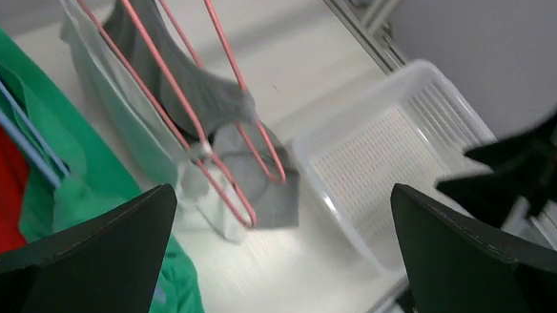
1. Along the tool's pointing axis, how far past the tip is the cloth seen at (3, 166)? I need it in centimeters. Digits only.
17.2
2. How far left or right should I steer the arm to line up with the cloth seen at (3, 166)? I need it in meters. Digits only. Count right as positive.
-0.324
